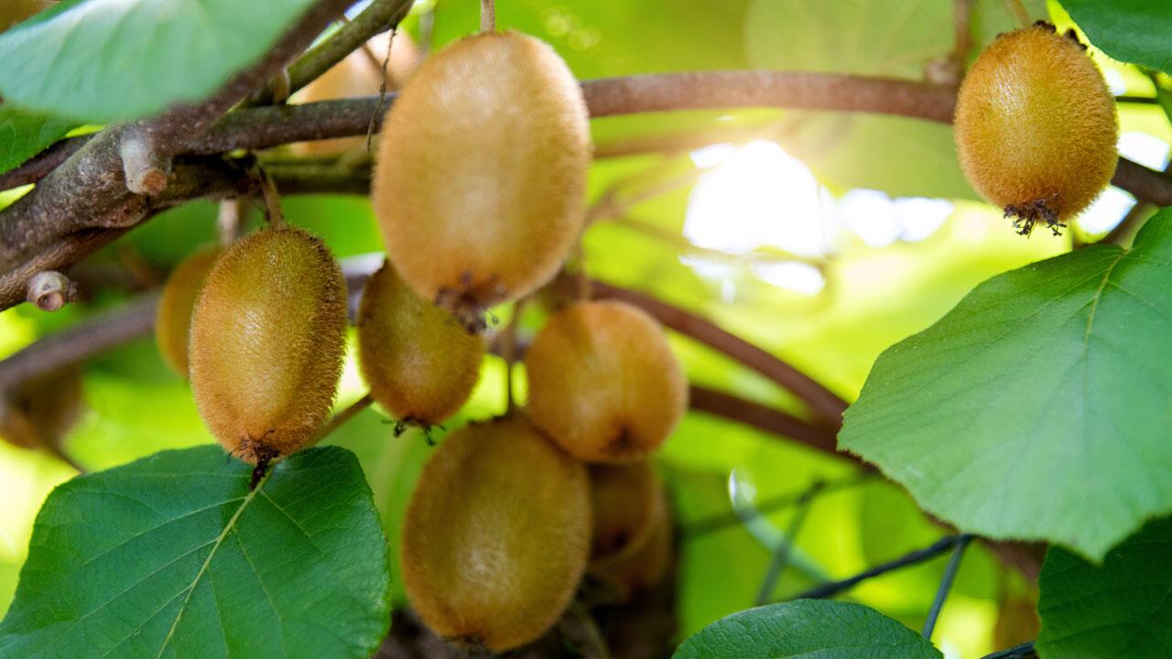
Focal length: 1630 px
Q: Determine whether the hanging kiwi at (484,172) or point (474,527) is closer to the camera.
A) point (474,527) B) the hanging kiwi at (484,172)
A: B)
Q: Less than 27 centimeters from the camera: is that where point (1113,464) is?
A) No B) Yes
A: A)
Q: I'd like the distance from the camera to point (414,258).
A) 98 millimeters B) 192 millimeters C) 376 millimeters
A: C)
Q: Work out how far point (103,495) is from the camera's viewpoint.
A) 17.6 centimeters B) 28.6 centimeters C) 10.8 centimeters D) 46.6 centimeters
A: D)
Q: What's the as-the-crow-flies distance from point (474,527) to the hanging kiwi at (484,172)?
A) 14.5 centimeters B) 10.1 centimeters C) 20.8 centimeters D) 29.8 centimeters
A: A)
